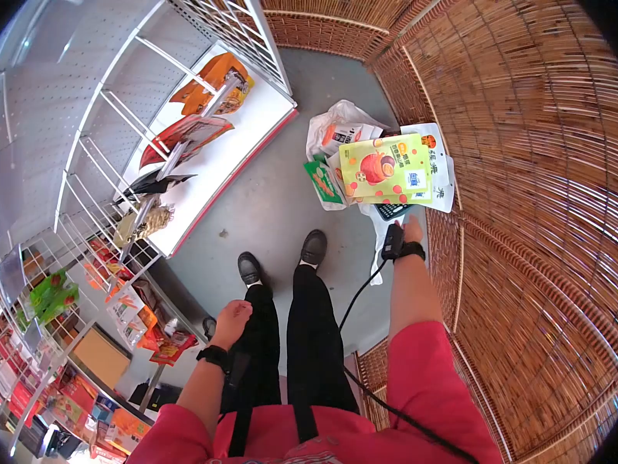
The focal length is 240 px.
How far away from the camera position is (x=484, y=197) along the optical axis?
42.3 cm

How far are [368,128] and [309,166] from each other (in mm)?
267

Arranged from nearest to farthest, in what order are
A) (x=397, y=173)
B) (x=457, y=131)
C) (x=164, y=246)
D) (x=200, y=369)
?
(x=200, y=369), (x=457, y=131), (x=397, y=173), (x=164, y=246)

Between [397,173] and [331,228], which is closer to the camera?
[397,173]

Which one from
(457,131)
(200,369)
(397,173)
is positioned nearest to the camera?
(200,369)

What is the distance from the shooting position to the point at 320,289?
83.8cm

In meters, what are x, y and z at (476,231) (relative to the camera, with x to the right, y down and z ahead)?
(0.437, -0.004, 0.508)

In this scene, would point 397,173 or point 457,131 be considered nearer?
point 457,131

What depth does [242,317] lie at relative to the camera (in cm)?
44.1

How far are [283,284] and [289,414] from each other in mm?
681

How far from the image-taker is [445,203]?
593mm

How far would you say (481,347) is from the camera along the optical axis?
0.526 metres

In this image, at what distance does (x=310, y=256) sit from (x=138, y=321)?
766 millimetres

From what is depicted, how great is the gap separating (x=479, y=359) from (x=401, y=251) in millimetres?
556

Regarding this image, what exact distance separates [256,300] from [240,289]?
0.711 ft

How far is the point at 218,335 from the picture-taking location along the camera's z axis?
1.301 ft

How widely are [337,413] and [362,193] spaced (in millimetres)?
555

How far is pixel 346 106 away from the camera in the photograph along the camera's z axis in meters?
0.713

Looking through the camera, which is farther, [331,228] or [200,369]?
[331,228]

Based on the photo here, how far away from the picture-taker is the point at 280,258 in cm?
96.1

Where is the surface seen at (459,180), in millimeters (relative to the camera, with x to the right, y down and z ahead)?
(386, -133, 508)

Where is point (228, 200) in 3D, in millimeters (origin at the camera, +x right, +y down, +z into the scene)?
(-302, -121, 858)

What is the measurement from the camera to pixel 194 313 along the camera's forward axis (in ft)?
3.513
